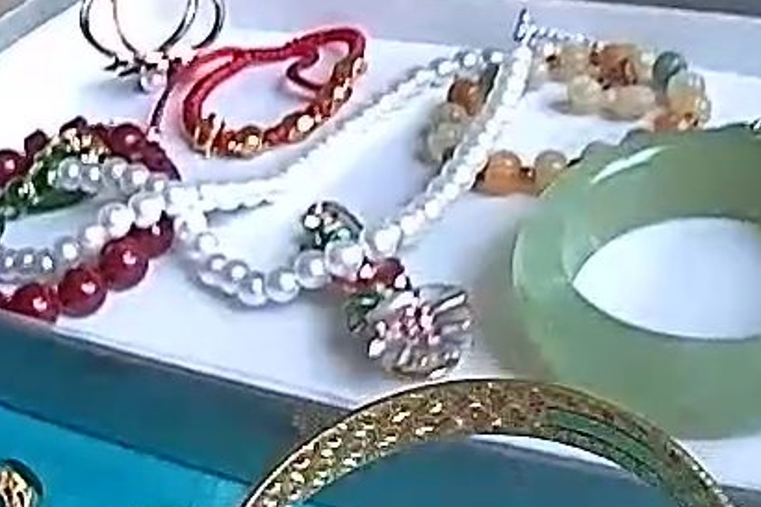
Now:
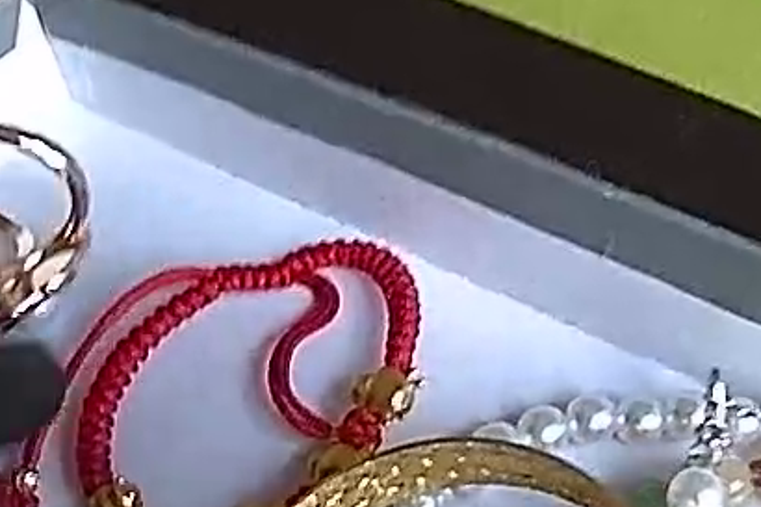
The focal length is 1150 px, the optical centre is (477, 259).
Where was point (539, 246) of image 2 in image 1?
out of view
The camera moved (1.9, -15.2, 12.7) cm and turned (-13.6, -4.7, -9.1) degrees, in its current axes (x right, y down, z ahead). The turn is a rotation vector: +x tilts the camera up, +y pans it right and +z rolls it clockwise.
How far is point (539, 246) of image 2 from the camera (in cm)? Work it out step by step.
In image 1: out of view, so can't triangulate
Depth by eye ≈ 17.8 cm
